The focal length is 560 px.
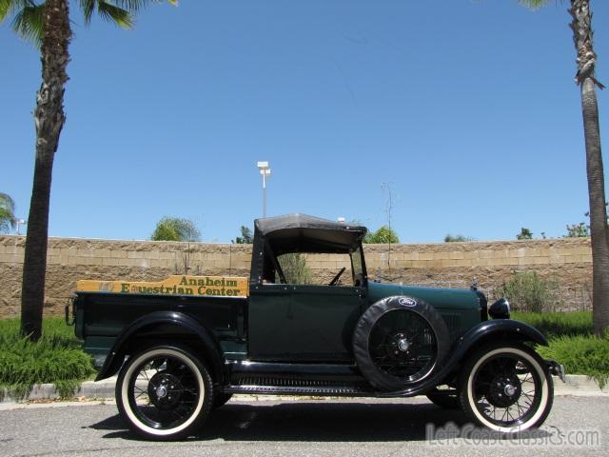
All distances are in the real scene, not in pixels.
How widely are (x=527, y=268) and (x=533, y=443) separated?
12.0 m

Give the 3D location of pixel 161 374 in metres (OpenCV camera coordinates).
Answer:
(-1.33, 1.35, 5.21)

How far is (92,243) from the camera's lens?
15578mm

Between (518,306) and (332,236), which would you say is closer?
(332,236)

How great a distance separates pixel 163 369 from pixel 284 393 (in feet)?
3.91

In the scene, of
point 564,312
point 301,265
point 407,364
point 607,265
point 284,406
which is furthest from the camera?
point 564,312

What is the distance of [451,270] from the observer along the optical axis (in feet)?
54.5

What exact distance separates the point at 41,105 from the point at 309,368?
6.84 meters

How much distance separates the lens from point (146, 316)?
5.16 meters

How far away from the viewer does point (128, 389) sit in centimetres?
510

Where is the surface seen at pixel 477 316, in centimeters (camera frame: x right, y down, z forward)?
(173, 88, 561)

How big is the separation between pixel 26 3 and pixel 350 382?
386 inches

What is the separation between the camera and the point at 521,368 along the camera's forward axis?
5.20 meters

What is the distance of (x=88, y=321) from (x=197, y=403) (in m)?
1.31

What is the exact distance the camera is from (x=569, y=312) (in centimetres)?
1463

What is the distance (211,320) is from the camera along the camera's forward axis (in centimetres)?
532

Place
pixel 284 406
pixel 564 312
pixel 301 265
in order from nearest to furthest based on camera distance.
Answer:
pixel 284 406 < pixel 301 265 < pixel 564 312

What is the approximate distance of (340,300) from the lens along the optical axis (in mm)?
5266

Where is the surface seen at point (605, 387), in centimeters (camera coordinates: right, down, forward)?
(413, 217, 770)

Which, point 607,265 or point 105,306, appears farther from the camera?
point 607,265

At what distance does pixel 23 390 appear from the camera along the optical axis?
688cm

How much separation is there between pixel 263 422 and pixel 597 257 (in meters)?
6.78

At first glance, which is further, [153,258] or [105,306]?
[153,258]
